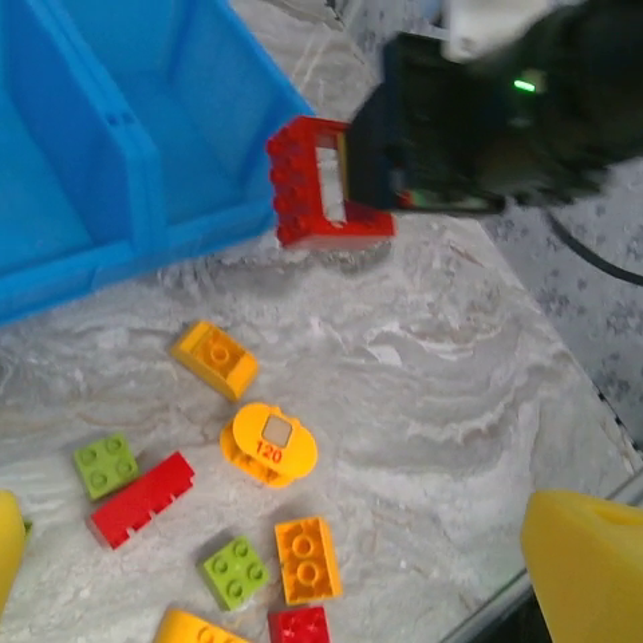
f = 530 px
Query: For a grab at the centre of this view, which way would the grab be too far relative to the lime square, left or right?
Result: right
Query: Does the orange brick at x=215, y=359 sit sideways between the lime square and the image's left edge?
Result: no
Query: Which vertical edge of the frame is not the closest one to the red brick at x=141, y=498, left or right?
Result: right
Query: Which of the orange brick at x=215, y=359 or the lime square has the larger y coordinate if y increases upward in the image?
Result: the orange brick
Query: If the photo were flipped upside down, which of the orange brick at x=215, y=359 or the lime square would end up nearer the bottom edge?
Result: the orange brick
